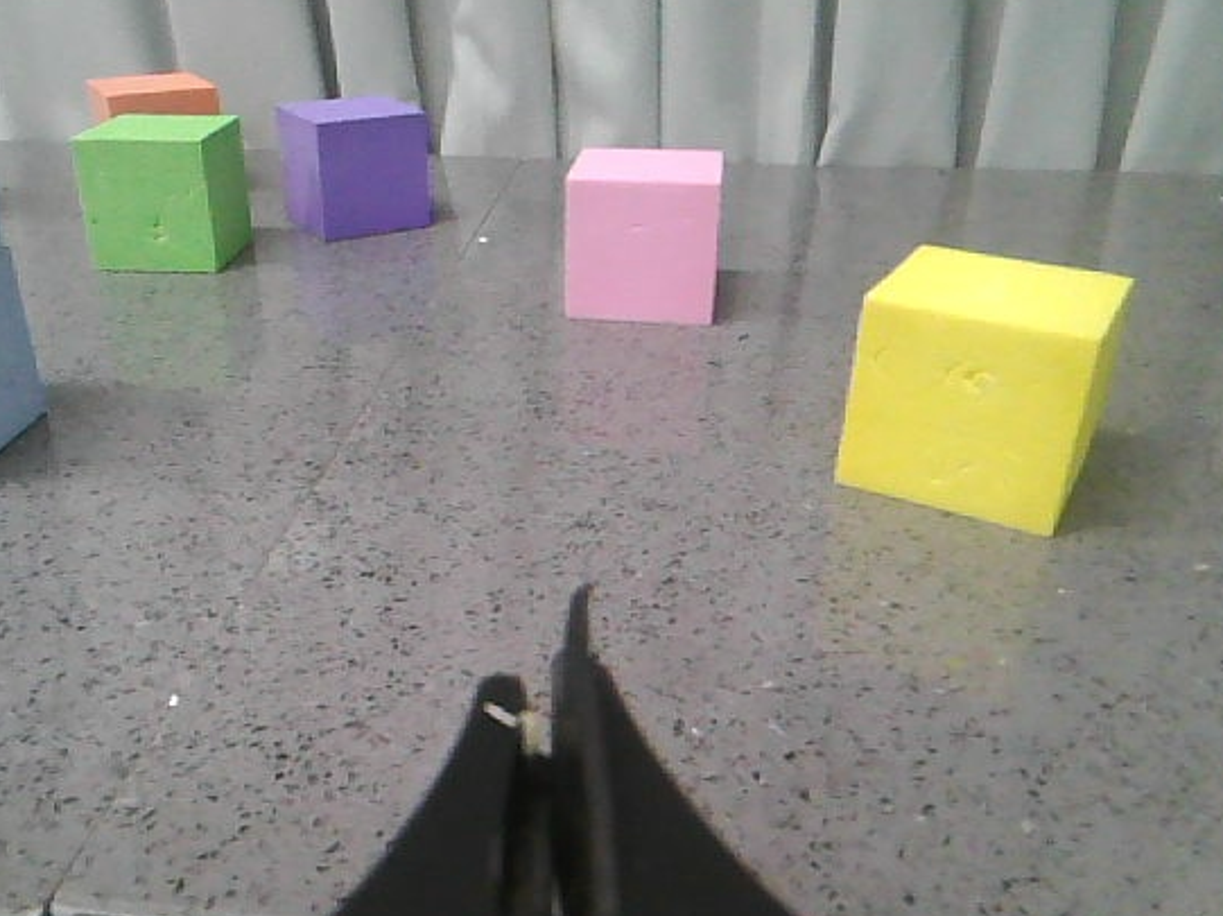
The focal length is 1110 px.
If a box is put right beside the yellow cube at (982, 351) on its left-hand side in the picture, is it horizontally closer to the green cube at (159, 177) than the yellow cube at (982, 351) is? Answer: Yes.
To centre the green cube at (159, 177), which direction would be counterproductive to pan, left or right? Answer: Right.
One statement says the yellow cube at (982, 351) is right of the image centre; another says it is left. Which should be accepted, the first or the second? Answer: The first.
